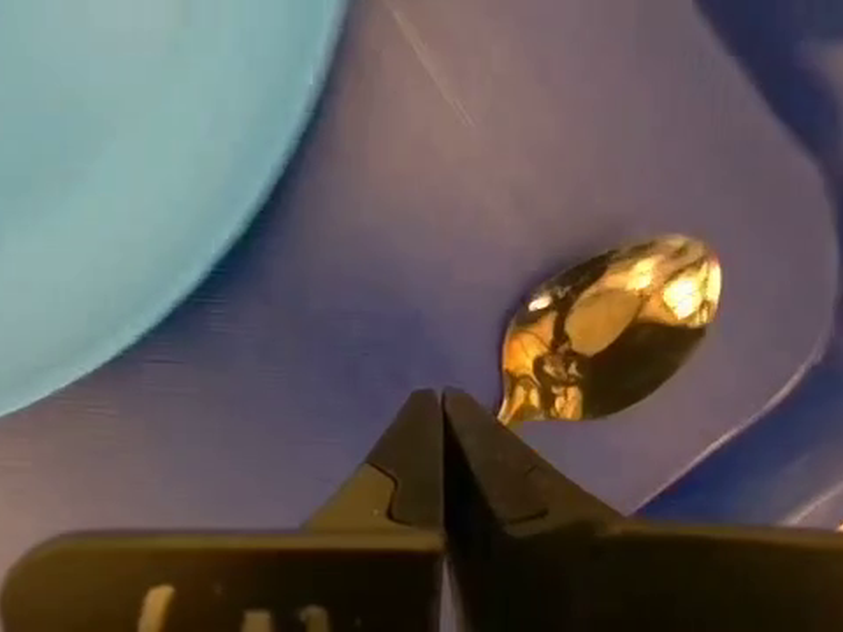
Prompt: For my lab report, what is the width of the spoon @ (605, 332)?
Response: approx. 34 millimetres

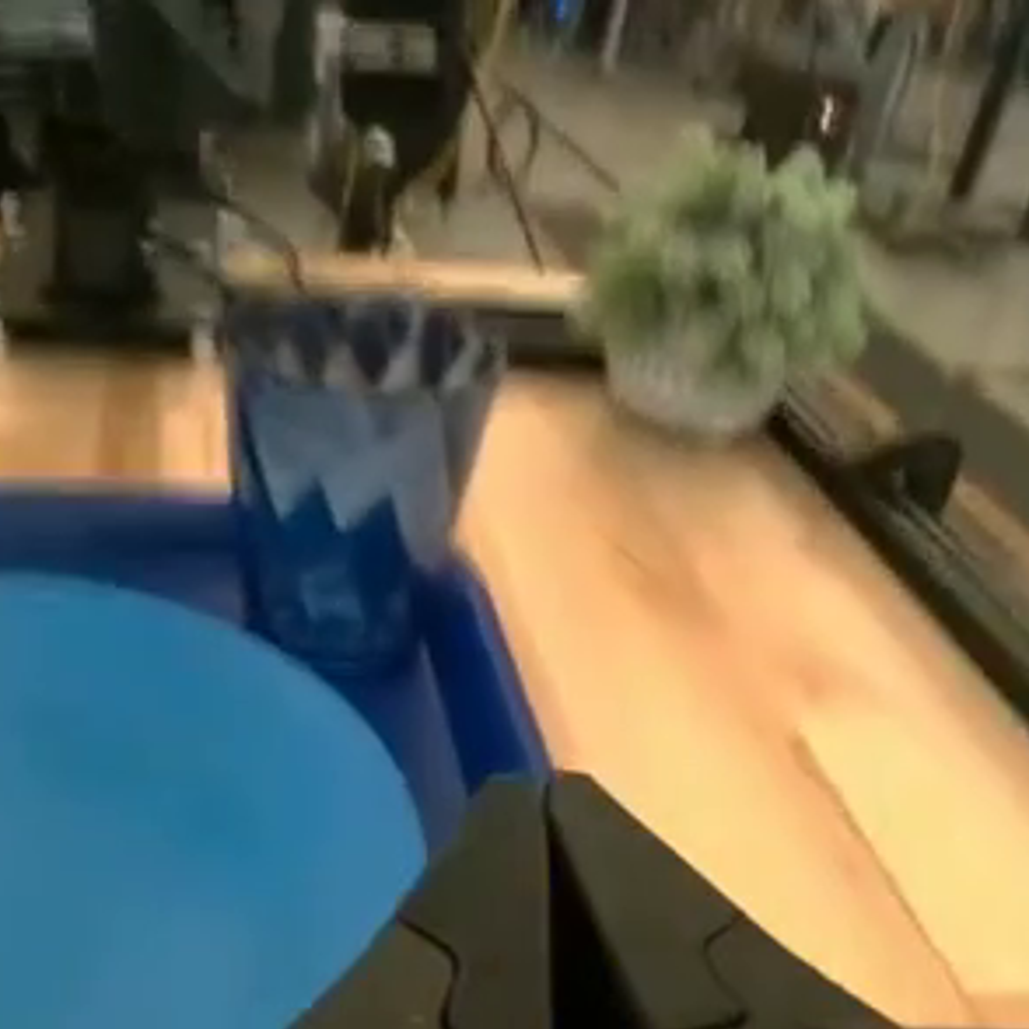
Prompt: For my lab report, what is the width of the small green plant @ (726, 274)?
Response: approx. 121 millimetres

